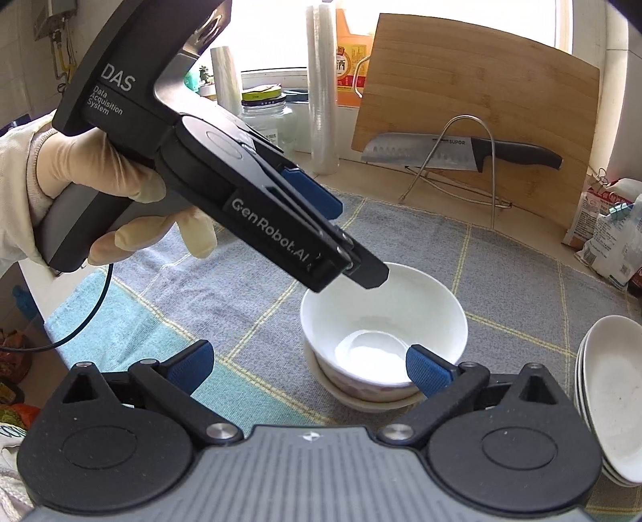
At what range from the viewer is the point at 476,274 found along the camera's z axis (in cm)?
30.6

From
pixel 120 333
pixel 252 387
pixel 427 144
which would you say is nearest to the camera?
pixel 252 387

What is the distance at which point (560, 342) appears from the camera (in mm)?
227

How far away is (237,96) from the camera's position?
502mm

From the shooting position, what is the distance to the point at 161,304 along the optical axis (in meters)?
0.296

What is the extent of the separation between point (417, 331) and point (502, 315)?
0.142m

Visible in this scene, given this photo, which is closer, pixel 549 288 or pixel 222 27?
pixel 222 27

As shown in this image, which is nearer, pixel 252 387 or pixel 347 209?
pixel 252 387

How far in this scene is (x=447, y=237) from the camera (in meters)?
0.357

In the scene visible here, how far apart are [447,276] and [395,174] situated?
0.853 ft

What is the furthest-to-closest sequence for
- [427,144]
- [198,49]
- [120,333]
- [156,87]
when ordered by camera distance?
[427,144]
[120,333]
[198,49]
[156,87]

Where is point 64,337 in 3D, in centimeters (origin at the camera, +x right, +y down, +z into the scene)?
(-30.0, 7.4, 26.4)

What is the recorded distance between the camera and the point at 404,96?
36.5 cm

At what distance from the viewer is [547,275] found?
0.974 ft

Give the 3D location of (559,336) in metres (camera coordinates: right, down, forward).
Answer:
(0.265, 0.064, 0.232)

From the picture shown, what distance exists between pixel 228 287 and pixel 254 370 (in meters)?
0.104

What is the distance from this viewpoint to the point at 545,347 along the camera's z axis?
0.227 metres

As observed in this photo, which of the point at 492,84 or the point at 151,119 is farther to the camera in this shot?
the point at 492,84

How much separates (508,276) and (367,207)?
208 millimetres

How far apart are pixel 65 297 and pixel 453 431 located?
18.27 inches

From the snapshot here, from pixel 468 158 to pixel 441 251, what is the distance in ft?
0.454

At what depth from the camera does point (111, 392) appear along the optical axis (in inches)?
2.50

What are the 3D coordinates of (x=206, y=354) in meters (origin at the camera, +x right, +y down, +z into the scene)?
(-0.046, 0.034, 0.121)
